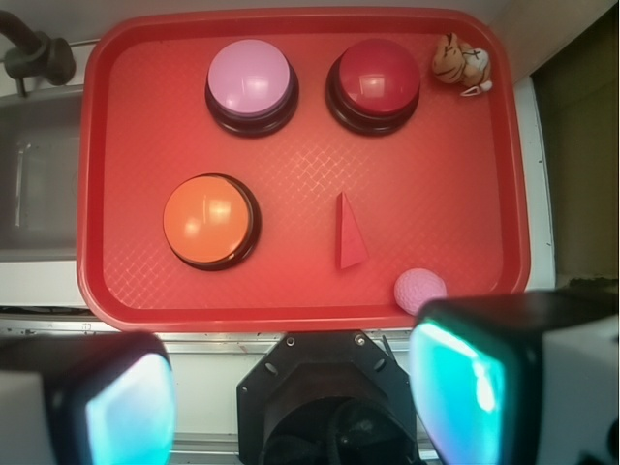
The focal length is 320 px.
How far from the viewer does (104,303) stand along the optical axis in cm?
28.2

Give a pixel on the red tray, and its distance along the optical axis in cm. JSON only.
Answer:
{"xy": [446, 174], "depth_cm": 29.6}

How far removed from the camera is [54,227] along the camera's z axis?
30.5 centimetres

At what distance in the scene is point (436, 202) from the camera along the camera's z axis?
0.294 m

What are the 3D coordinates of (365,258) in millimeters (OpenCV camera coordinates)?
(62, 18, 279)

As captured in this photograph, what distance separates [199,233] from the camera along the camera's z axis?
25.9 cm

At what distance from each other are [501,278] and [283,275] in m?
0.202

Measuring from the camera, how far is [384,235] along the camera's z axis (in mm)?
293

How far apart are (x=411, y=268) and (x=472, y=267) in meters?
0.058

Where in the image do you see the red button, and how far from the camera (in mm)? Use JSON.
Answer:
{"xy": [372, 82], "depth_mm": 267}

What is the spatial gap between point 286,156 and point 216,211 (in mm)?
87

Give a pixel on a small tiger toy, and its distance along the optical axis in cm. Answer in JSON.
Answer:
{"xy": [461, 64], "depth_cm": 27.9}

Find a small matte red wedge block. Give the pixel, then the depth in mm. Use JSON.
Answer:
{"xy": [348, 231], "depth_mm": 278}

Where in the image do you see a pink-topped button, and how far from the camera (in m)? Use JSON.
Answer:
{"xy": [250, 84], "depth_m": 0.270}

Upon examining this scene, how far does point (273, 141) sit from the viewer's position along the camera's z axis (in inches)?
11.75

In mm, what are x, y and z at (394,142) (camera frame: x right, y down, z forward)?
(94, -89, 298)

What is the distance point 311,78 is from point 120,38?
0.633 ft

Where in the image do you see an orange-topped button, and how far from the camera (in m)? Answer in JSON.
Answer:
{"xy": [209, 220], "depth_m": 0.259}

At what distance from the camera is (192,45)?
30.6cm

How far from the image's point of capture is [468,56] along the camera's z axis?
0.919 ft
